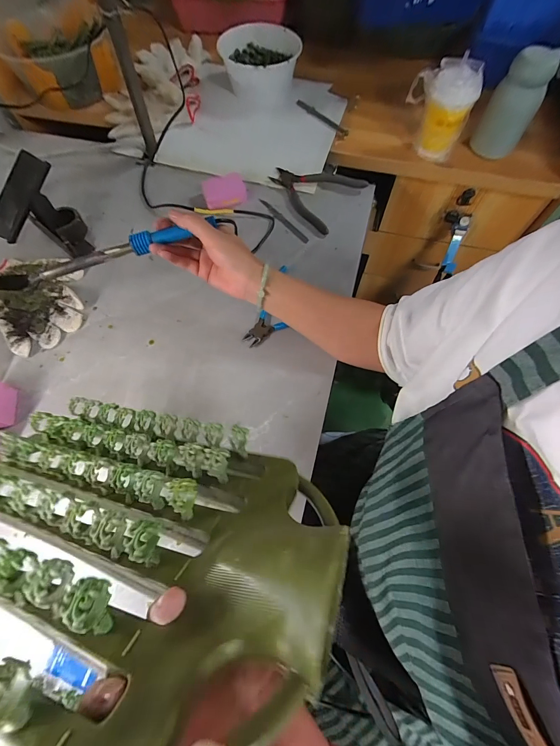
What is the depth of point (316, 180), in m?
0.58
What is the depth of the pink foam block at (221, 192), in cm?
59.7
